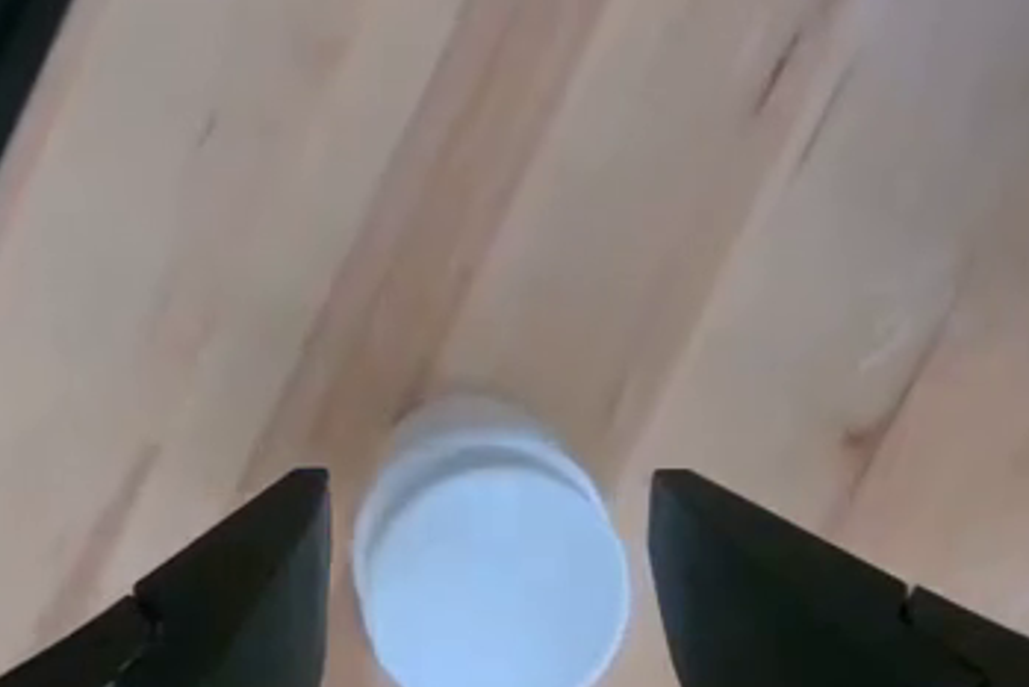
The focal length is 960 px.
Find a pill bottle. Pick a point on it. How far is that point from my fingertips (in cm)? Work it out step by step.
Where the fingertips would meet: at (509, 521), depth ≈ 10.9 cm
Pill bottle: at (490, 564), depth ≈ 12.4 cm
Ahead = object depth - fingertip depth = 12.4 - 10.9 = 1.5 cm
Right of the fingertips ≈ -0.1 cm
Down from the fingertips ≈ 0.8 cm
Total distance = √(ahead² + right² + down²) = √(1.5² + (-0.1)² + 0.8²) = 1.7 cm
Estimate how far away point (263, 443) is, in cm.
19.3
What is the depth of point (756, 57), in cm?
18.9
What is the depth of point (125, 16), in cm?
18.7
